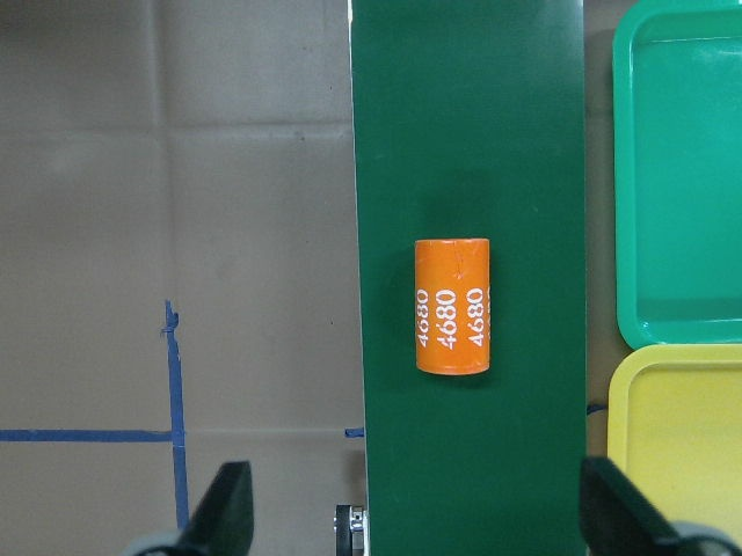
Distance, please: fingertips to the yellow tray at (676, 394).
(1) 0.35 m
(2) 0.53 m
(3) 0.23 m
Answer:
1
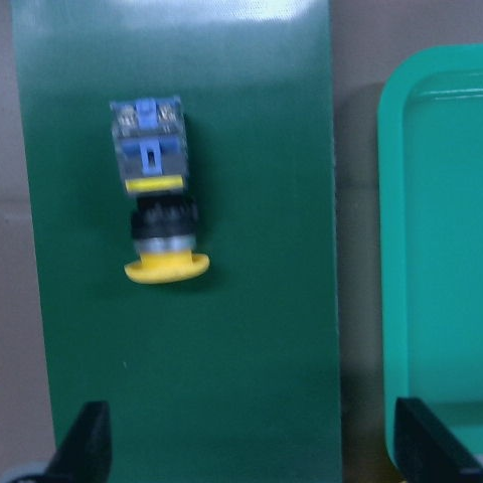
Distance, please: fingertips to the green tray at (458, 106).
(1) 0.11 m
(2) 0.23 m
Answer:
2
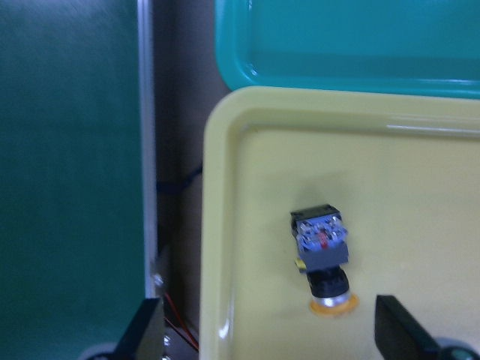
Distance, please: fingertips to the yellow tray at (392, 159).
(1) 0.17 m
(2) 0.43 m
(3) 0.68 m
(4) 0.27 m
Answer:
1
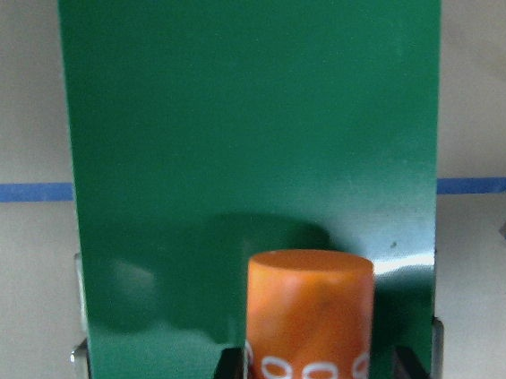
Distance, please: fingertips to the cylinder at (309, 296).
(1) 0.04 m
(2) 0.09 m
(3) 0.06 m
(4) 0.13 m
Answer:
1
